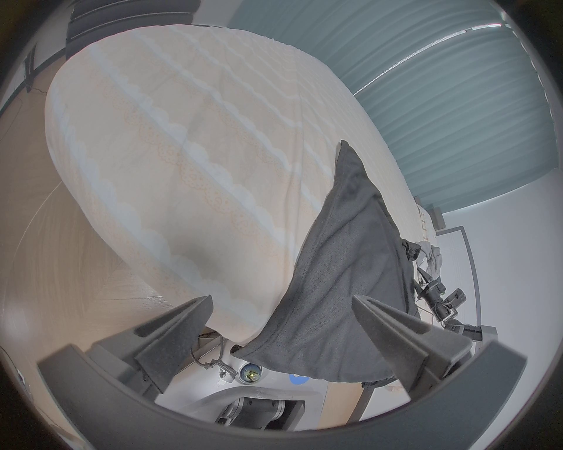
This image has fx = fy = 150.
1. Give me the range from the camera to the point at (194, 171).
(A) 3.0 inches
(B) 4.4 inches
B
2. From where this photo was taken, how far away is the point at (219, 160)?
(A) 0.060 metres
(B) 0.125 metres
B
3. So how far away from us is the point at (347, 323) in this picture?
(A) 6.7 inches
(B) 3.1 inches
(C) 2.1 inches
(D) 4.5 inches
A
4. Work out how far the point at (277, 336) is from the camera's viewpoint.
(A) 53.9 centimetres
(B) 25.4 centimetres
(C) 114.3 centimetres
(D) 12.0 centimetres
D
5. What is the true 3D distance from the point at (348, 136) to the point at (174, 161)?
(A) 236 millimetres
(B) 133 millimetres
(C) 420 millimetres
C
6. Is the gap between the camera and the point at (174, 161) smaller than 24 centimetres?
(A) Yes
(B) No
A
